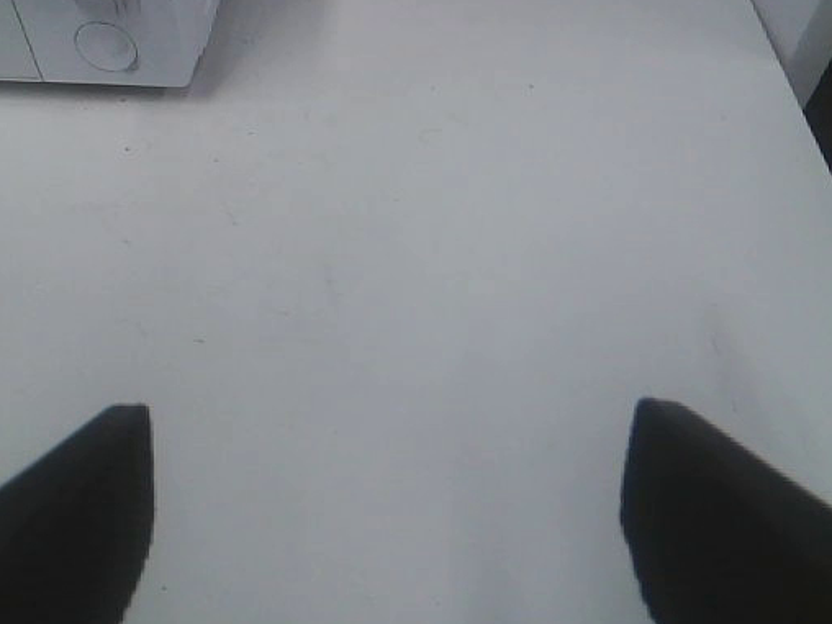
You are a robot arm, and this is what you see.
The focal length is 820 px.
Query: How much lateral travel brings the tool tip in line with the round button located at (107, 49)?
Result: 161 mm to the left
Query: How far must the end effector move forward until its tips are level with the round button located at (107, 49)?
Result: approx. 407 mm
